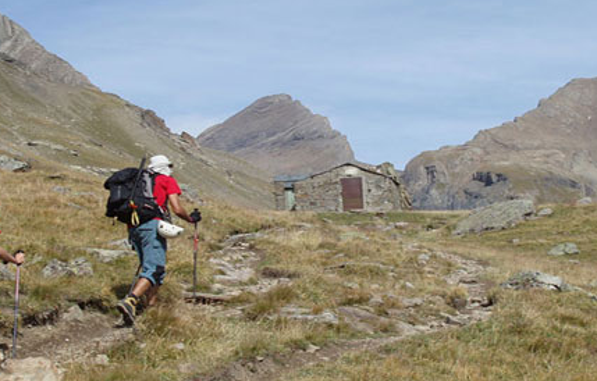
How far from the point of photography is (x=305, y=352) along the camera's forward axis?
30.1 ft

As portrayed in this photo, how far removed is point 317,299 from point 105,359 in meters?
5.19

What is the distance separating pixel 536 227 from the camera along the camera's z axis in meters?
37.8

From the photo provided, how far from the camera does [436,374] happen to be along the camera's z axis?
834 cm

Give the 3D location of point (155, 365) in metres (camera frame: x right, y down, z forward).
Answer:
(-1.78, 2.17, 7.74)

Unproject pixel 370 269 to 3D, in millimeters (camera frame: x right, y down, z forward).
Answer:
(1854, 2021, 16001)

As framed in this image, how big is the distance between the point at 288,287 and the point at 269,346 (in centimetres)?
348

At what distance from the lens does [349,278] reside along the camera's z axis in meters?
14.7

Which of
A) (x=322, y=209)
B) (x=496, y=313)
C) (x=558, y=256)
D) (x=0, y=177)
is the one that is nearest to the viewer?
(x=496, y=313)

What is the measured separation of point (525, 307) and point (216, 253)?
8.13 m

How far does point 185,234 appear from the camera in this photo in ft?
60.6

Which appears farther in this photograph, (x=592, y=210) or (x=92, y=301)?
(x=592, y=210)

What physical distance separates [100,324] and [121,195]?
1.98 metres

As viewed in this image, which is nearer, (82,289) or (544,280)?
(82,289)

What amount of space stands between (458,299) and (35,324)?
9079 mm

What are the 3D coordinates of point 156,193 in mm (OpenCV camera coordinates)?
(-2199, 58, 9693)

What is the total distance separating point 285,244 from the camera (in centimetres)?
1874

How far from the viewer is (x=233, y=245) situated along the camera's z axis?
1907cm

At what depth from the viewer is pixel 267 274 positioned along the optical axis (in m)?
14.8

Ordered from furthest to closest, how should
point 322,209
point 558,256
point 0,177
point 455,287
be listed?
point 322,209
point 558,256
point 0,177
point 455,287

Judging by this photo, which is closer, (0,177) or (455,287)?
(455,287)

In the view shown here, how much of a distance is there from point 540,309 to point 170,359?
26.9 ft

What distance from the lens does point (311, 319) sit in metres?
10.6
